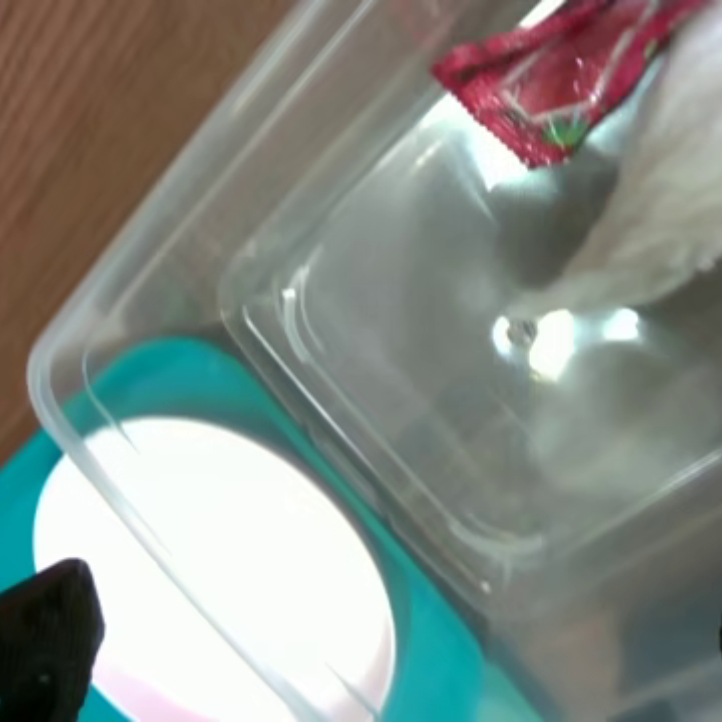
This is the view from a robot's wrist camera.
### the 3d offset from hand to the red wrapper @ (540, 81) in hand frame
Roughly 3.9 cm to the right, 6.6 cm up and 13.9 cm forward.

